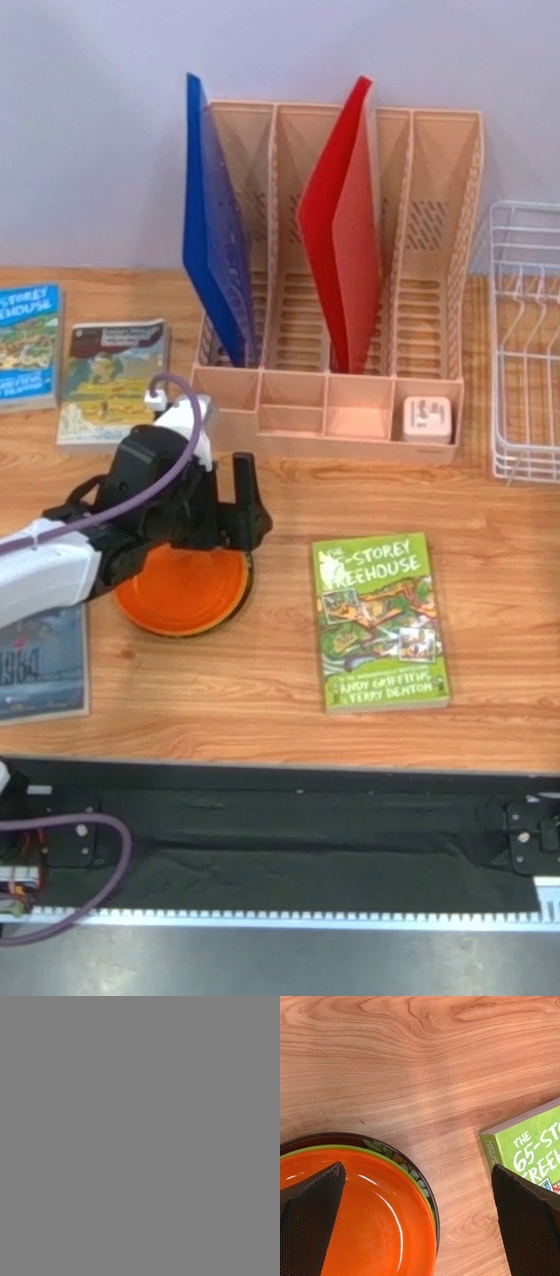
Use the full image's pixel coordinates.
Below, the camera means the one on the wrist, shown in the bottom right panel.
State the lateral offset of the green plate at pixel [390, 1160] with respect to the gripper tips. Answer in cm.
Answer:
Left by 1.9 cm.
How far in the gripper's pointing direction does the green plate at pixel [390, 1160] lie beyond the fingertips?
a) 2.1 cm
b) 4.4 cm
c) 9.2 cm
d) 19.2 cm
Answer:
a
